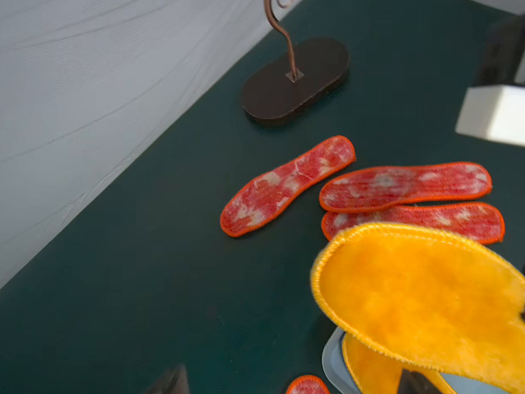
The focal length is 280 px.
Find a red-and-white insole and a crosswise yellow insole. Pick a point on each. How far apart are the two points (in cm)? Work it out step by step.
Red-and-white insole: at (473, 220), depth ≈ 38.3 cm
Crosswise yellow insole: at (428, 297), depth ≈ 18.2 cm
Difference across the image ≈ 16.4 cm
Depth difference = 38.3 − 18.2 = 20.1 cm
Total distance = √(difference across the image² + depth difference²) = √(16.4² + 20.1²) = 25.9 cm
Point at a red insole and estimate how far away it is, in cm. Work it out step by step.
Location: (271, 192)
Edge pixels: (221, 228), (347, 138)
Size in pixels = √((347 − 221)² + (228 − 138)²) = 155 px
True size ≈ 24.1 cm
Distance = focal length × true size ÷ size in pixels = 280 × 24.1 ÷ 155 = 43.5 cm
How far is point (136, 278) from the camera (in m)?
0.427
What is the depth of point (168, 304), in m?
0.405
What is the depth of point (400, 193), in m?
0.409
